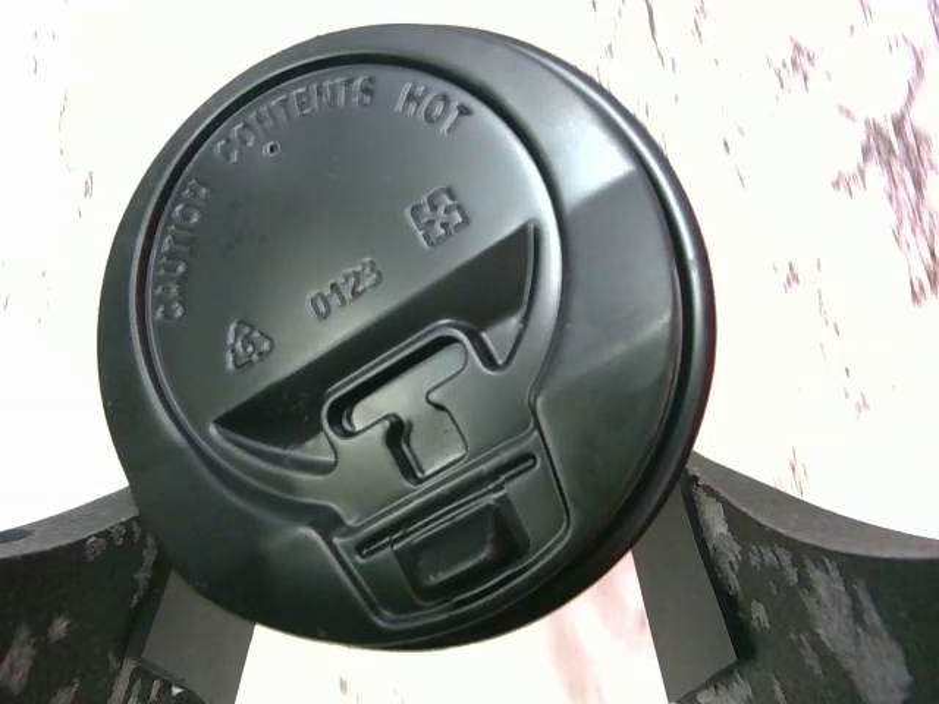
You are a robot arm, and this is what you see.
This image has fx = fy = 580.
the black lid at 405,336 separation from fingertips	3.1 inches
